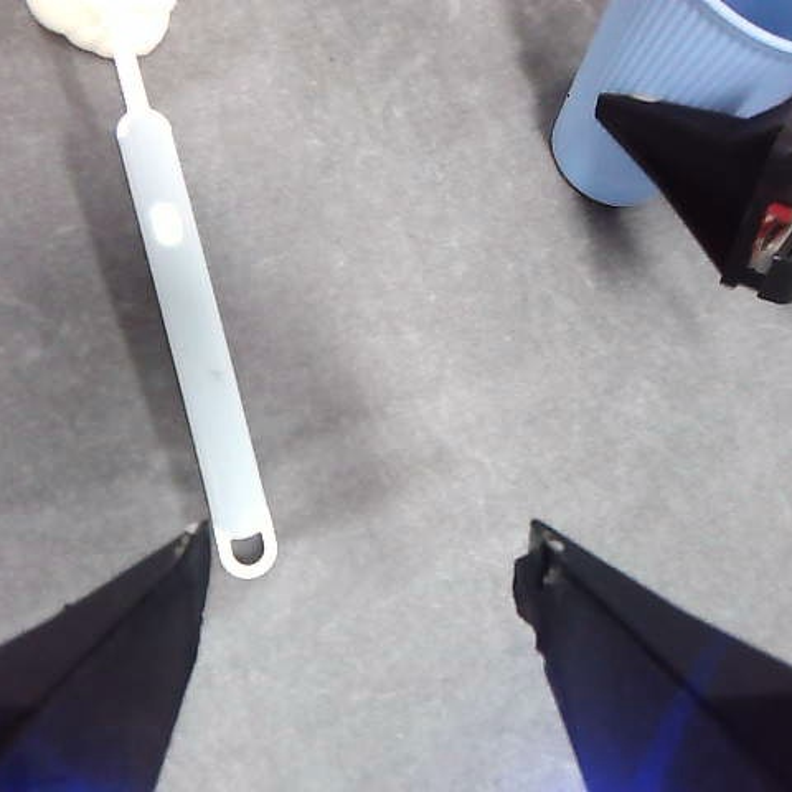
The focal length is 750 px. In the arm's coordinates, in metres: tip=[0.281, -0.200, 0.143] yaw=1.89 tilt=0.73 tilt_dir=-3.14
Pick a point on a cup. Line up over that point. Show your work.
Cup: pixel (654, 84)
Going straight down, the gripper lands at: (264, 601)
Offset right in the picture ≈ 0.120 m
Offset up in the picture ≈ 0.173 m
Picture right, in the arm's axes = (cos(yaw), sin(yaw)) = (cos(1.89), sin(1.89)) = (-0.314, 0.949)
Picture up, in the arm's axes = (-sin(yaw), cos(yaw)) = (-0.949, -0.314)
Move = offset right · picture right + offset up · picture up = 0.120 · (-0.314, 0.949) + 0.173 · (-0.949, -0.314) = (-0.202, 0.060) m
Goal = tip + move = (0.281, -0.200) + (-0.202, 0.060) = (0.079, -0.140) m
Distance to move = √((-0.202)² + 0.060²) = 0.211 m
Lined up before the move (within 0.02 m)? 0.211 ≥ 0.02, so no
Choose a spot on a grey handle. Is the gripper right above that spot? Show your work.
Grey handle: pixel (193, 355)
Going straight down, the gripper lands at: (264, 601)
Offset right in the picture ≈ -0.030 m
Offset up in the picture ≈ 0.078 m
Picture right, in the arm's axes = (cos(yaw), sin(yaw)) = (cos(1.89), sin(1.89)) = (-0.314, 0.949)
Picture up, in the arm's axes = (-sin(yaw), cos(yaw)) = (-0.949, -0.314)
Move = offset right · picture right + offset up · picture up = -0.030 · (-0.314, 0.949) + 0.078 · (-0.949, -0.314) = (-0.065, -0.053) m
Goal = tip + move = (0.281, -0.200) + (-0.065, -0.053) = (0.216, -0.253) m
Distance to move = √((-0.065)² + (-0.053)²) = 0.084 m
Lined up (within 0.02 m)? 0.084 ≥ 0.02, so no
